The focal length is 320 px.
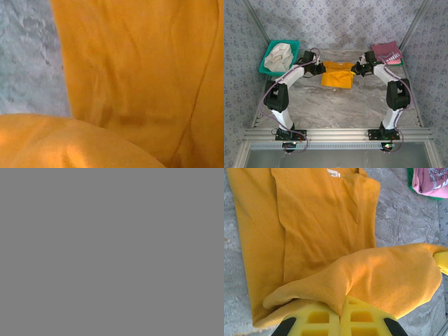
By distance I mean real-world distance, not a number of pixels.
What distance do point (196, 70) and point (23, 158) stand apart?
118 millimetres

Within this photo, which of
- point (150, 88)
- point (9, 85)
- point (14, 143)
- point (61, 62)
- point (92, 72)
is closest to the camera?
point (14, 143)

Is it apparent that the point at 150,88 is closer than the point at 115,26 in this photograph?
Yes

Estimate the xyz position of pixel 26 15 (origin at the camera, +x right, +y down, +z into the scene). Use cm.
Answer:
(-10.5, -8.4, 40.0)

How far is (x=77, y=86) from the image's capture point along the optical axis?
0.316 m

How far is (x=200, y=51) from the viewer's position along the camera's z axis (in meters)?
0.199

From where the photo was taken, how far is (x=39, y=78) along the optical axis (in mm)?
399

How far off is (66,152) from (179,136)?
110 millimetres

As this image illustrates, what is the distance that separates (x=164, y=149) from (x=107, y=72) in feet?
0.274

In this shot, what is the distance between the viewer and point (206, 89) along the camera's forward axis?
19.4cm

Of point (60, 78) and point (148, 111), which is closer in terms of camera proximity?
point (148, 111)

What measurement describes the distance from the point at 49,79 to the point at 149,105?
0.173 meters

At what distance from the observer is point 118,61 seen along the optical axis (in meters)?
0.261

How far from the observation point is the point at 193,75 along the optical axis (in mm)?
205

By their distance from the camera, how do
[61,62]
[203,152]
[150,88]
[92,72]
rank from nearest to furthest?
1. [203,152]
2. [150,88]
3. [92,72]
4. [61,62]

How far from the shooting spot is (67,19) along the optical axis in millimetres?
310

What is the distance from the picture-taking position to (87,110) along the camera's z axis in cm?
31.0

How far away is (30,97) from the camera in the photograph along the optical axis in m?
0.426

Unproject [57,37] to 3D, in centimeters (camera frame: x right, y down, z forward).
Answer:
(-5.8, -4.9, 35.1)

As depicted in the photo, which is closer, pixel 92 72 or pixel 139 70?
pixel 139 70

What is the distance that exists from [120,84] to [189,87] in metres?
0.069

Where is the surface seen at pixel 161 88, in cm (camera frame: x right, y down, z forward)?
(3.6, 0.3, 23.0)

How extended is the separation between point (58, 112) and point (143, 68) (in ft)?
0.535
